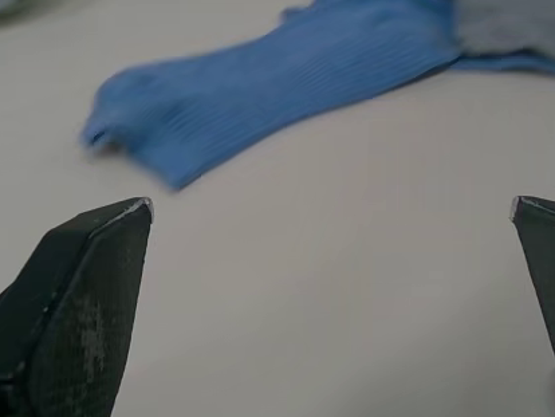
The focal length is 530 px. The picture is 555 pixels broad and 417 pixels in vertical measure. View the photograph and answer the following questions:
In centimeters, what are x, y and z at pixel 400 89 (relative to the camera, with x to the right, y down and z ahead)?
(6.3, -6.2, 27.0)

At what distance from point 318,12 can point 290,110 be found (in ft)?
0.292

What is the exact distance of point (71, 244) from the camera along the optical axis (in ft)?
0.242

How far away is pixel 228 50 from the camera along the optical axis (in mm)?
287

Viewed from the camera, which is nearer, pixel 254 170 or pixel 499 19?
pixel 254 170

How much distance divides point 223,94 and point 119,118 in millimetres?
52

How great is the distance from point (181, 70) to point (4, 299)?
22.4 cm

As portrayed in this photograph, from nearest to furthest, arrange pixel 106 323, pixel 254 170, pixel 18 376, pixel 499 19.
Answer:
pixel 18 376, pixel 106 323, pixel 254 170, pixel 499 19

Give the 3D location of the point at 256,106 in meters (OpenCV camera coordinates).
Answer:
(-0.010, -0.050, 0.257)

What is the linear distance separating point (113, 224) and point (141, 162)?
0.162 meters

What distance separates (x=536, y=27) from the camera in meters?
0.283

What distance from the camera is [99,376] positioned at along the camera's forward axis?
7.6 centimetres

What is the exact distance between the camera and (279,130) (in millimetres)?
252

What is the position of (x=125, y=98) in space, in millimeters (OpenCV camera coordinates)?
(-73, -53, 254)

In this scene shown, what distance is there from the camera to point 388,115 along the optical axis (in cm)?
25.5

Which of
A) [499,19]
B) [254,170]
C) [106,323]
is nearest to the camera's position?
[106,323]

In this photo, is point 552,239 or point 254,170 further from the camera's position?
point 254,170

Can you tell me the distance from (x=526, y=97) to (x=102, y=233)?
0.799 ft

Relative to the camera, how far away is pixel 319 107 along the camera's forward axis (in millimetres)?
259

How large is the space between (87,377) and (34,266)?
1.6 centimetres

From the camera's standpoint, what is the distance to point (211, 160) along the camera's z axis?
0.237 m

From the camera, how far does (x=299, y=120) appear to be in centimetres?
25.6
